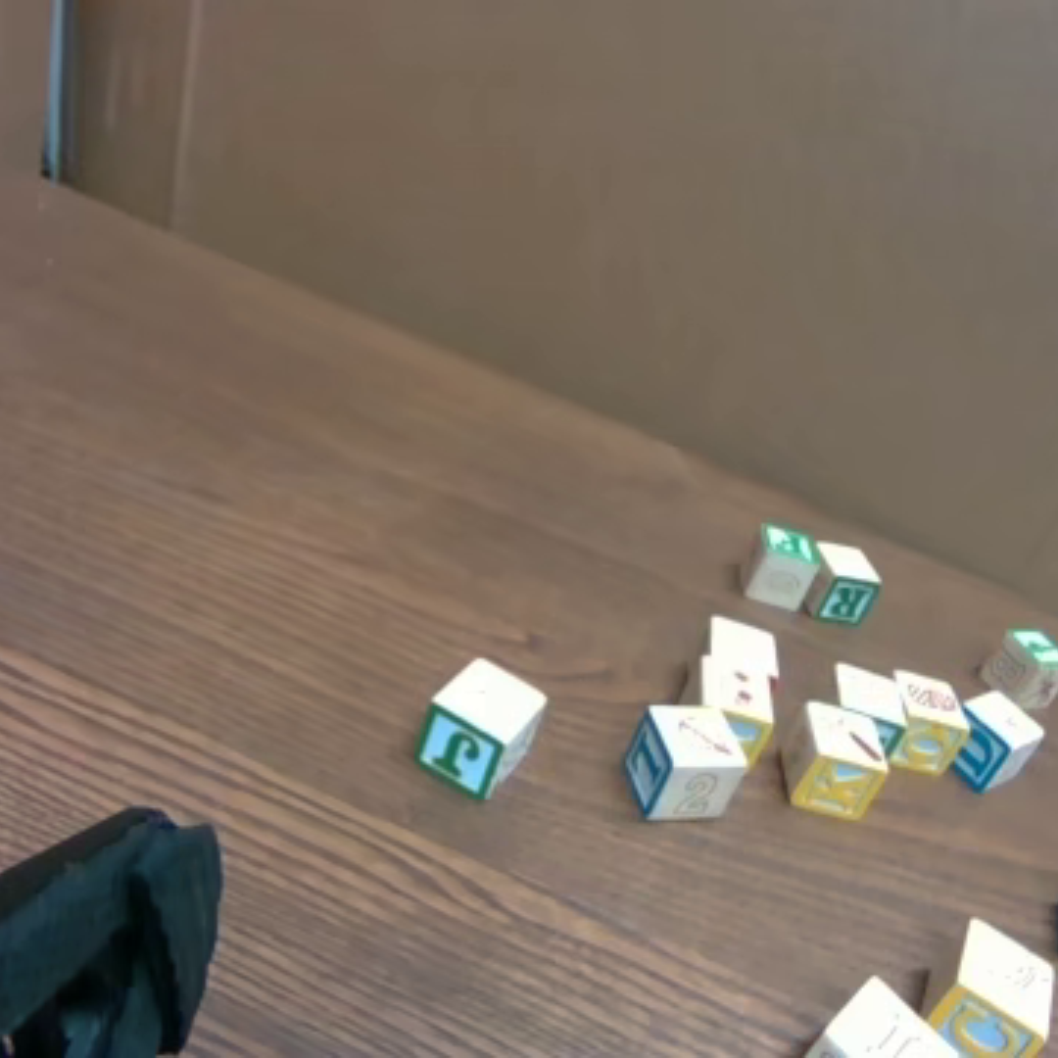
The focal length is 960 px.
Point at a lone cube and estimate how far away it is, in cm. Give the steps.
Pixel: (480, 724)
Edge pixels: (448, 780), (507, 675)
Size in the image = sqrt((507 - 448)^2 + (780 - 675)^2) = 120 px
True size: about 3.9 cm
Depth = focal length * true size / size in the image = 960 * 3.9 / 120 = 31.2 cm
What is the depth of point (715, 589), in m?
0.489
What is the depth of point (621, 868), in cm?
31.5
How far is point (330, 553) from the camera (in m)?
0.405
